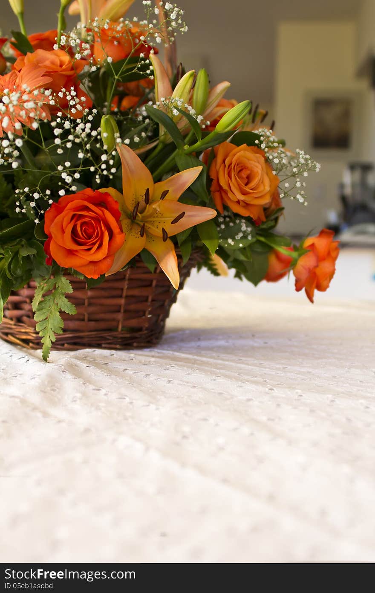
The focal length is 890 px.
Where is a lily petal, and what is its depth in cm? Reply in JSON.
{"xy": [172, 213], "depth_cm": 78.2}
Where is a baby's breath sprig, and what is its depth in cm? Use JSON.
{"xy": [287, 165], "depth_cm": 86.8}
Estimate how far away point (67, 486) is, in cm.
54.3
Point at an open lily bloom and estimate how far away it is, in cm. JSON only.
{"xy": [154, 213], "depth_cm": 78.6}
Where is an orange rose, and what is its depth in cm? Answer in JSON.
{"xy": [83, 232], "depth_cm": 73.8}
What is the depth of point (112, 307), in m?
0.849
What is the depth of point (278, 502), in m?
0.533
